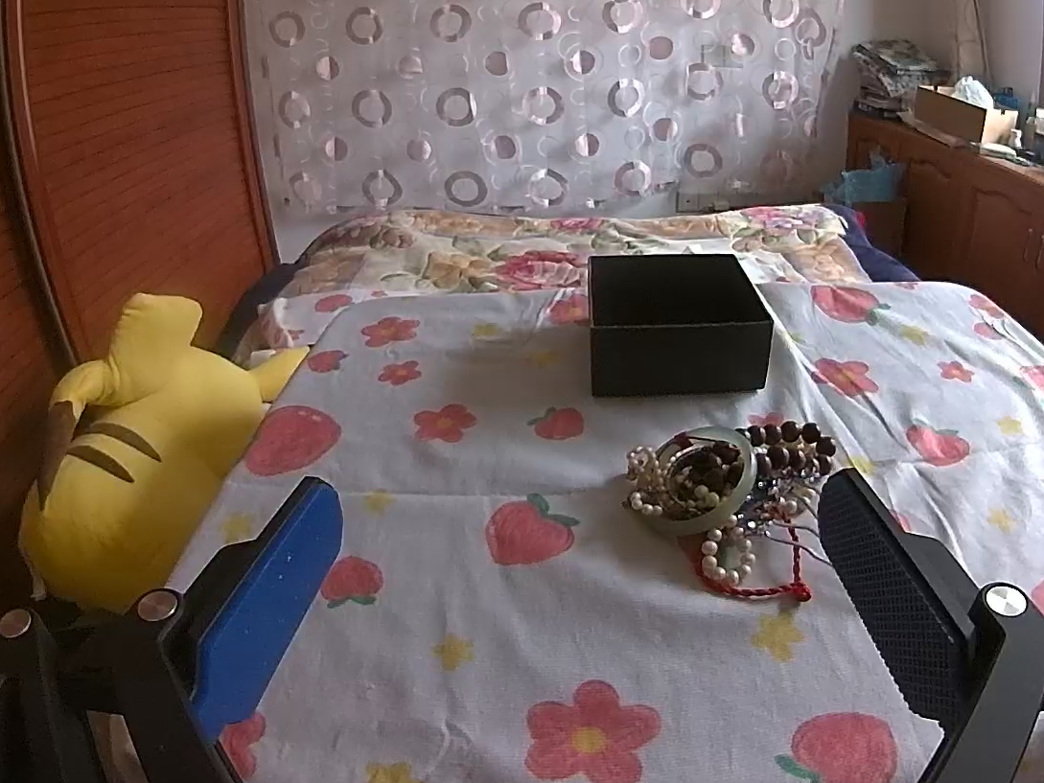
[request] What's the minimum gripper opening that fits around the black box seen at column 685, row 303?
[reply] Just about 125 millimetres.
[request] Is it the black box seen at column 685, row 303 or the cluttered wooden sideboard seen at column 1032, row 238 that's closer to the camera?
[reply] I'd say the black box.
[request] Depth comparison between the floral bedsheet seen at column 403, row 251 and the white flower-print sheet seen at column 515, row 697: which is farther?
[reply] Farther: the floral bedsheet
